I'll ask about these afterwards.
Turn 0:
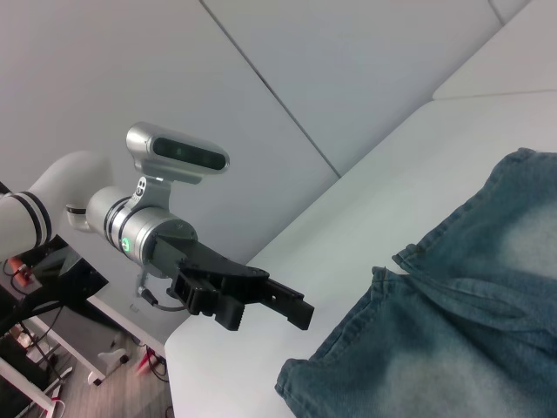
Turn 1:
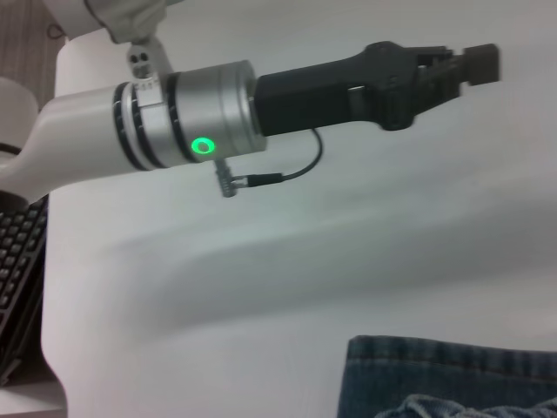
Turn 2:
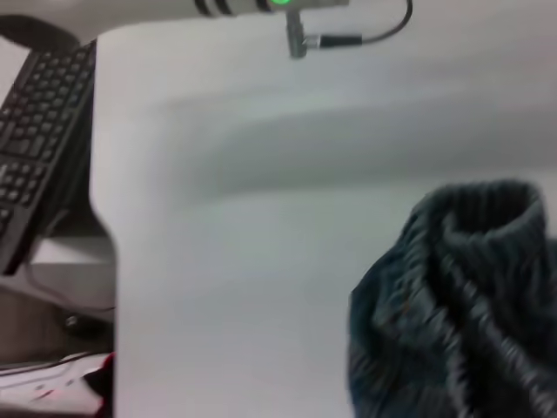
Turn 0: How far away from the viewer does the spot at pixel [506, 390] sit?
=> Depth: 34.2 cm.
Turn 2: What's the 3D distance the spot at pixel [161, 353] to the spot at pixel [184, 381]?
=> roughly 2.4 cm
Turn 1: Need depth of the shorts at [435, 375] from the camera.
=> 32.2 cm from the camera.
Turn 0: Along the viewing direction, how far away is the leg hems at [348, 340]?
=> Close to 49.3 cm.
